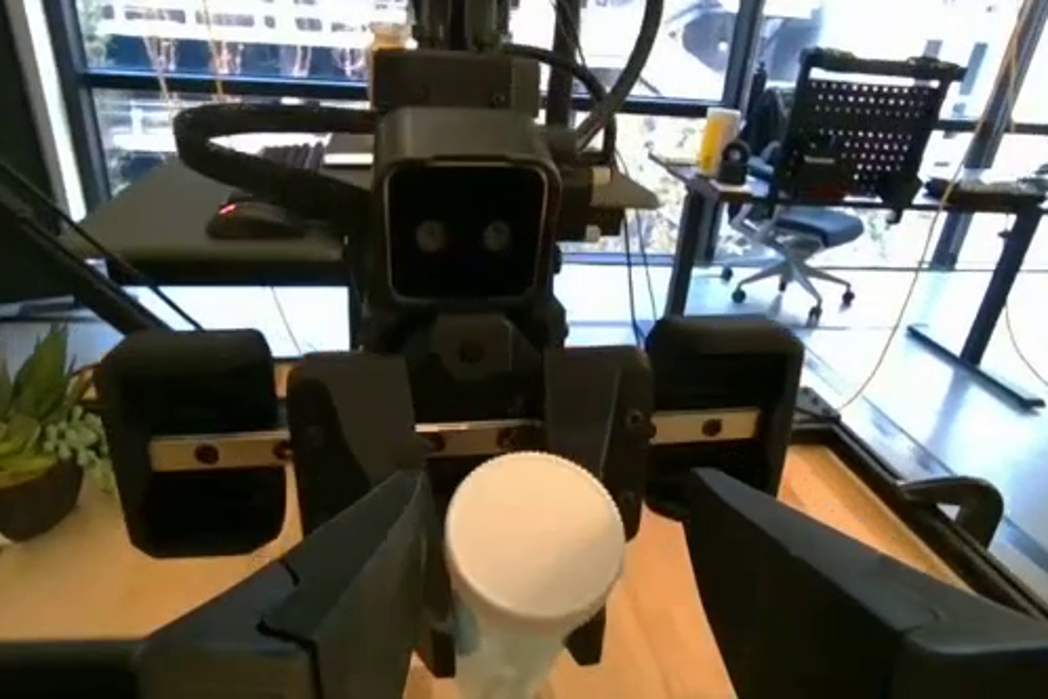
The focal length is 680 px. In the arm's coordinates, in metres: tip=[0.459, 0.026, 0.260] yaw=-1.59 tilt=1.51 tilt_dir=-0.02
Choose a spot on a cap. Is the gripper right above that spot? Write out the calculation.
Cap: at (535, 537)
Spot straight below the gripper: (568, 494)
Gap right in the image ≈ -0.006 m
Gap up in the image ≈ -0.009 m
Image right, in the arm's axes = (cos(yaw), sin(yaw)) = (cos(-1.59), sin(-1.59)) = (-0.019, -1.000)
Image up, in the arm's axes = (-sin(yaw), cos(yaw)) = (1.000, -0.019)
Move = gap right × image right + gap up × image up = -0.006 × (-0.019, -1.000) + (-0.009) × (1.000, -0.019) = (-0.009, 0.006) m
New position = tip + move = (0.459, 0.026) + (-0.009, 0.006) = (0.450, 0.032) m
Length of the move = √((-0.009)² + 0.006²) = 0.011 m
Lined up (within 0.02 m)? 0.011 < 0.02, so yes
